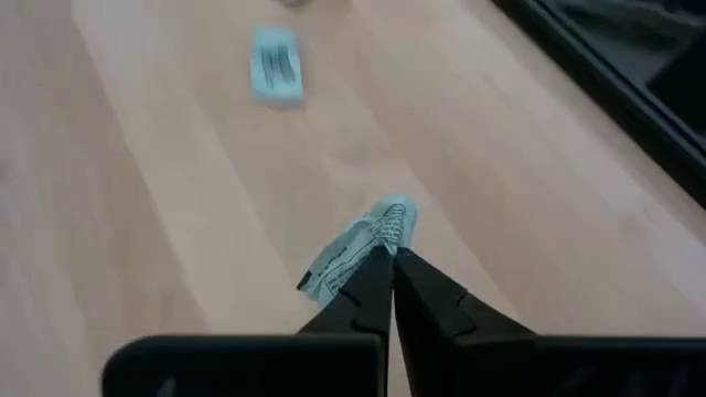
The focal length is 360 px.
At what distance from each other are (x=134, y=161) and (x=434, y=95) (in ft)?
0.640

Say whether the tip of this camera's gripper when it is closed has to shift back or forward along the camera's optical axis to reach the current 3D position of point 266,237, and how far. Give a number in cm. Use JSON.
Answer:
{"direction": "forward", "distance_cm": 8.4}

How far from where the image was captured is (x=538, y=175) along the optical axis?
0.765 ft

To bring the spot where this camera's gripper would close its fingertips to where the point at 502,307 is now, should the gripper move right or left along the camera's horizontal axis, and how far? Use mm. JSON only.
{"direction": "right", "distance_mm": 70}

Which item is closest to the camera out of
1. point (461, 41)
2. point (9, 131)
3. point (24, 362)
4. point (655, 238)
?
point (24, 362)

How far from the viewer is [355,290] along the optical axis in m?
0.076

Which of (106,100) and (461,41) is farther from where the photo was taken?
(461,41)

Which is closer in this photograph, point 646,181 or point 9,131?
point 9,131

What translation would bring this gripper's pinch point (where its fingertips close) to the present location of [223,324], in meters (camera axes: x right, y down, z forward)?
(-0.074, 0.042, 0.063)

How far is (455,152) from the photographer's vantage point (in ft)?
0.762

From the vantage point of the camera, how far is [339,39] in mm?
263

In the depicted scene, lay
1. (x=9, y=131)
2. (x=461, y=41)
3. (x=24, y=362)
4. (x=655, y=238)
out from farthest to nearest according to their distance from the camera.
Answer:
(x=461, y=41)
(x=655, y=238)
(x=9, y=131)
(x=24, y=362)

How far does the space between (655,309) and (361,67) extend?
23.7 cm

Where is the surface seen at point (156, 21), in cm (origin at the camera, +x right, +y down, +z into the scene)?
(-14.1, -12.6, 25.0)

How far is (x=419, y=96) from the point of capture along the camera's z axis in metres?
0.248

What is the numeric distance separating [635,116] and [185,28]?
1.074ft

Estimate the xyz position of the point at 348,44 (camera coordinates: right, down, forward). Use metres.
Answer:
(-0.005, -0.115, 0.262)

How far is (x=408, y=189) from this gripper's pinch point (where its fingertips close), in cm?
11.2

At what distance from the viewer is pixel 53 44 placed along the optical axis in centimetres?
23.0

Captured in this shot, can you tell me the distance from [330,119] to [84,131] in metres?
0.145

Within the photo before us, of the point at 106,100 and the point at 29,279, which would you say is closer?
the point at 29,279

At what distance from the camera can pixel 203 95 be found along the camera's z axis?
0.746ft

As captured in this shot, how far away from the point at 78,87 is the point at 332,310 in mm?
243

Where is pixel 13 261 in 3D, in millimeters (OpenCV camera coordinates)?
(-167, 30, 173)

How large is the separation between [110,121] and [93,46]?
6.5 cm

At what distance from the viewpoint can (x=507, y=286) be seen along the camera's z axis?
199 mm

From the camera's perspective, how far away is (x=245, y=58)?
0.244 metres
